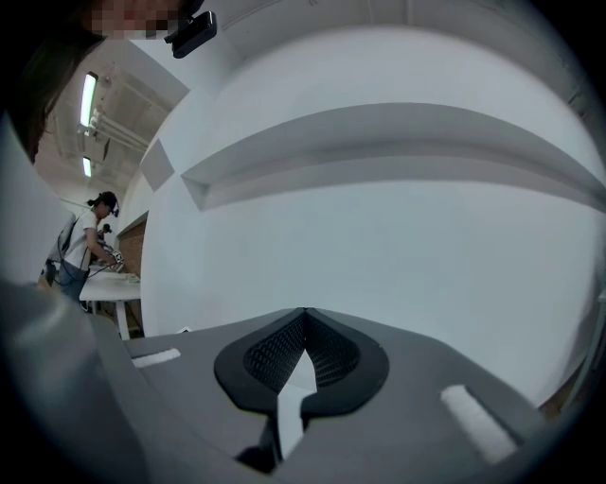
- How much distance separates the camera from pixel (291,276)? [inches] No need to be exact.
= 17
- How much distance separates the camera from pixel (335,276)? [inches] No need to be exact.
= 15
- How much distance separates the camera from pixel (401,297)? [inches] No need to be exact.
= 13
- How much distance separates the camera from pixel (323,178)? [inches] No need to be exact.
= 17
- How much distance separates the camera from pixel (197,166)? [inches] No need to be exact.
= 19
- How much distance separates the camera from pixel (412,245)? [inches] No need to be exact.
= 13
